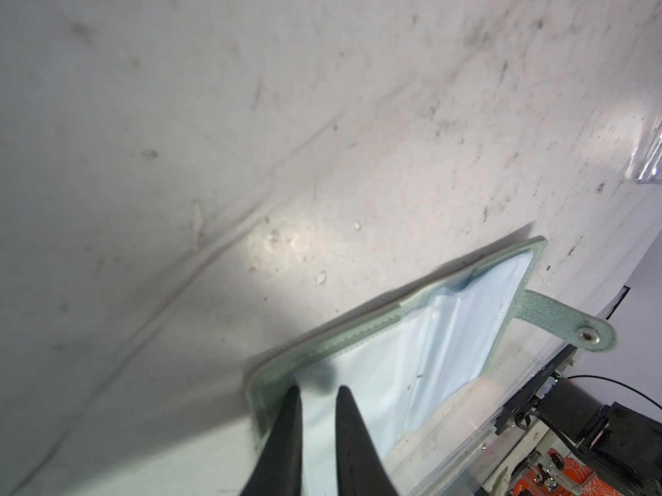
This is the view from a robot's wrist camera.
How far is the spot at pixel (x=449, y=285) from me, looking through this camera? Answer in inches. Digits only.
Answer:
4.6
Estimate how far from the lens the spot at pixel (x=149, y=476) is. Answer in inches. Digits only.
Answer:
3.0
How far into the scene is the spot at pixel (x=596, y=468), counting from the camera? Answer in inches. Digits only.
Answer:
14.8
Need the closer of the spot at pixel (x=353, y=416) and the spot at pixel (x=624, y=192) to the camera.
Answer:
spot at pixel (x=353, y=416)
What's the range from the camera to the spot at pixel (x=147, y=412)? Answer in inches. Digits only.
Answer:
2.7
